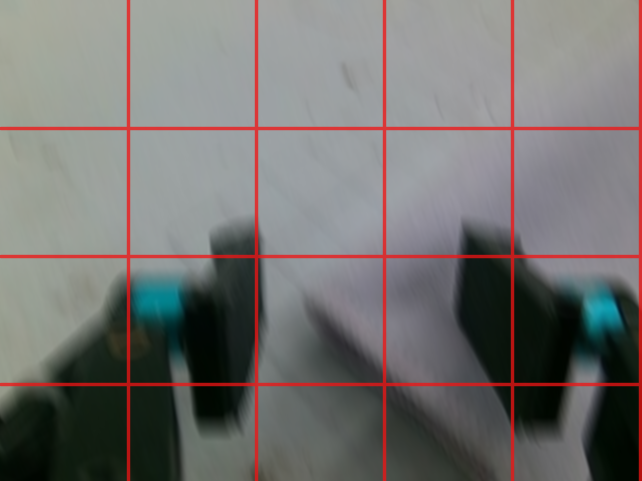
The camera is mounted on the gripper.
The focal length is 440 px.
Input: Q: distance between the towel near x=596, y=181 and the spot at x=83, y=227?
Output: Approximately 6.9 inches
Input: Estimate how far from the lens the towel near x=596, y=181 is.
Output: Approximately 6.1 inches
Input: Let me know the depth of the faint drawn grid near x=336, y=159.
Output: Approximately 6.1 inches
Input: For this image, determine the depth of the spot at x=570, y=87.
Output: Approximately 7.1 inches
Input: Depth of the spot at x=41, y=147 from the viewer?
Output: Approximately 5.8 inches
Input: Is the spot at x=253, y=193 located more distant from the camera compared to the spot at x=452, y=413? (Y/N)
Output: Y
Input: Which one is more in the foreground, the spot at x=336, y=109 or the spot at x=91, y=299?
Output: The spot at x=91, y=299
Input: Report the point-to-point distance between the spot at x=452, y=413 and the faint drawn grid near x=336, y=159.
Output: Approximately 3.7 inches
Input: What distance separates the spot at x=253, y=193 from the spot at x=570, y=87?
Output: Approximately 5.5 inches
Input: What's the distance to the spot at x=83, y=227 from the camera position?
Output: Approximately 5.2 inches
